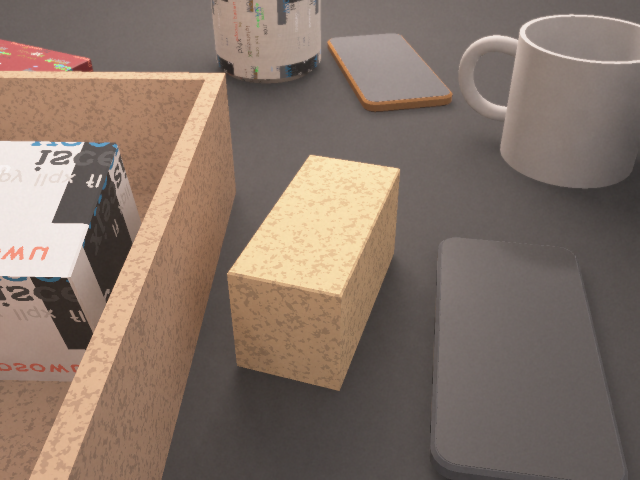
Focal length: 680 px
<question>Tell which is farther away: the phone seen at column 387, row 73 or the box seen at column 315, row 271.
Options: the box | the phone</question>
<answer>the phone</answer>
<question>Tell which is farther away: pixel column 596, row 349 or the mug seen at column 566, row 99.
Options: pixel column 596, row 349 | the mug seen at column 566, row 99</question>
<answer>the mug seen at column 566, row 99</answer>
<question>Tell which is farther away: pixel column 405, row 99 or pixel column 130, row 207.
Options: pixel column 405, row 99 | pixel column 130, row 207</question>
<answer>pixel column 405, row 99</answer>
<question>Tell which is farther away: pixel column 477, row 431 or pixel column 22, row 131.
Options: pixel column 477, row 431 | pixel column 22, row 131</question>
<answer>pixel column 22, row 131</answer>
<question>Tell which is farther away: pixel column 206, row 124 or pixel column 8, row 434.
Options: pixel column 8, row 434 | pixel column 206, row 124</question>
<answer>pixel column 206, row 124</answer>
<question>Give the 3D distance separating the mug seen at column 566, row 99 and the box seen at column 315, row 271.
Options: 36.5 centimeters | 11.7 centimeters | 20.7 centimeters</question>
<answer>20.7 centimeters</answer>
